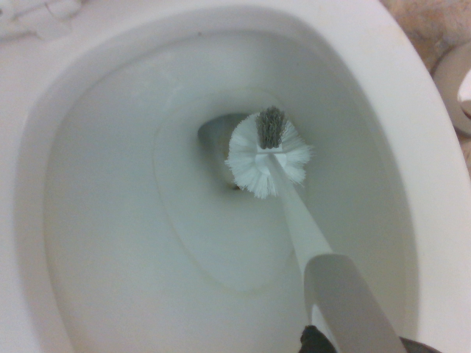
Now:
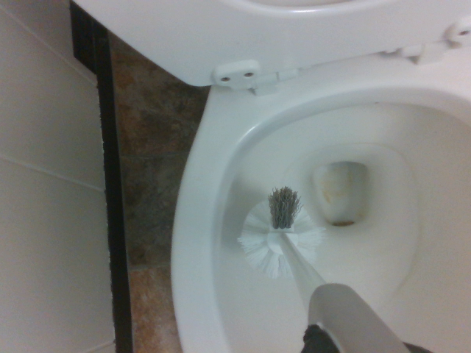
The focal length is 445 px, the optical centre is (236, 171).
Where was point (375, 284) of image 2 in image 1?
[261, 245]
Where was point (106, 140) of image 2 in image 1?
out of view
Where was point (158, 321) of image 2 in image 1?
hidden
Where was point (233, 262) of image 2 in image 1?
[68, 244]
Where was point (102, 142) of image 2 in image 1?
out of view
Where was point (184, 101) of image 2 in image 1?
hidden
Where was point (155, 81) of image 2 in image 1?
hidden
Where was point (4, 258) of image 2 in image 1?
out of view
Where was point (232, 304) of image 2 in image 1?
[59, 292]
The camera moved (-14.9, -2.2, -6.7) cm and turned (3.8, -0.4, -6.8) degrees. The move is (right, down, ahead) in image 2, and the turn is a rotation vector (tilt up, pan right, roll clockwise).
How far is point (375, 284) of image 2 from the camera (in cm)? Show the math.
Match in image 1: (261, 245)
Lens distortion: small
Without the rotation = (261, 245) rotated by (-3.8, 0.4, 6.8) degrees = (254, 278)
Disparity in x = 254 − 375 = -121 px
Pixels from centre = 254 − 236 = 18 px
Depth = (focal length × move right − pixels from centre × move ahead) / disparity = (445 × (-14.9) − 18 × (-6.7)) / (-121) = (-6630.5 − (-120.6)) / (-121) = -6509.9 / (-121) = 53.8 cm
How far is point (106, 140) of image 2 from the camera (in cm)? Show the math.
Match in image 1: out of view, so can't triangulate
Depth ≈ 78.3 cm
